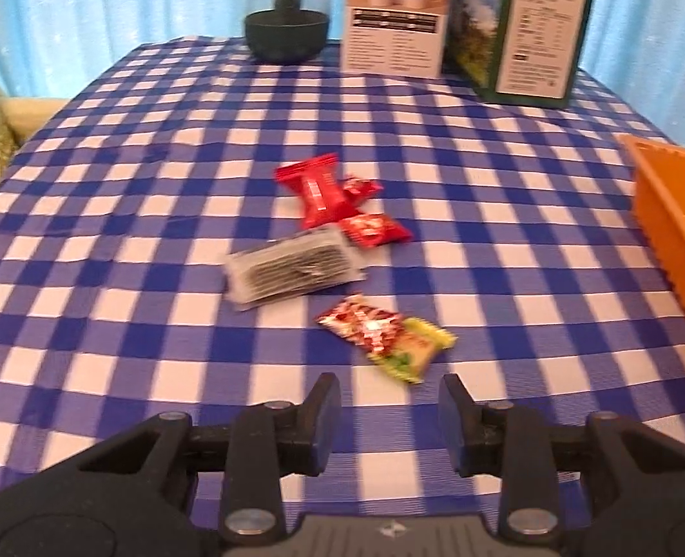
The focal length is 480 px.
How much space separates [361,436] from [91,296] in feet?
0.661

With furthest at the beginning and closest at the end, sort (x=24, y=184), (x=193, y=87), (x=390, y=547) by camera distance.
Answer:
(x=193, y=87)
(x=24, y=184)
(x=390, y=547)

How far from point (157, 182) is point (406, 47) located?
0.375 meters

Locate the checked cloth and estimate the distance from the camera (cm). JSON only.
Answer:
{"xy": [147, 195], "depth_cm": 38.0}

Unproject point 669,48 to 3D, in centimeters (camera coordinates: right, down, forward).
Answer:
(62.6, -44.9, 69.3)

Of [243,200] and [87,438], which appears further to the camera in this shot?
[243,200]

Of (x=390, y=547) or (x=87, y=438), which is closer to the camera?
(x=390, y=547)

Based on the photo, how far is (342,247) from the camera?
31.6 centimetres

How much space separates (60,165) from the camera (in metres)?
0.413

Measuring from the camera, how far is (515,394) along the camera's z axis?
254 mm

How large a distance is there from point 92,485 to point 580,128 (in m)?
0.598

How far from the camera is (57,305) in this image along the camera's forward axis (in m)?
0.287

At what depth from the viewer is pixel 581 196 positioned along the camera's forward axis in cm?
40.9

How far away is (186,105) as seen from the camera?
0.504 m

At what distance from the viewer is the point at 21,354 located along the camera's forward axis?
0.255m

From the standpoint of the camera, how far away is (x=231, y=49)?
26.47 inches

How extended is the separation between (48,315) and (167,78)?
0.412 metres

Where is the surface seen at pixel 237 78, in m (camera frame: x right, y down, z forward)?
(-0.141, -0.258, 0.577)

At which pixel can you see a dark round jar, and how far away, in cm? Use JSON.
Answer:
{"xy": [287, 14], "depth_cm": 59.8}
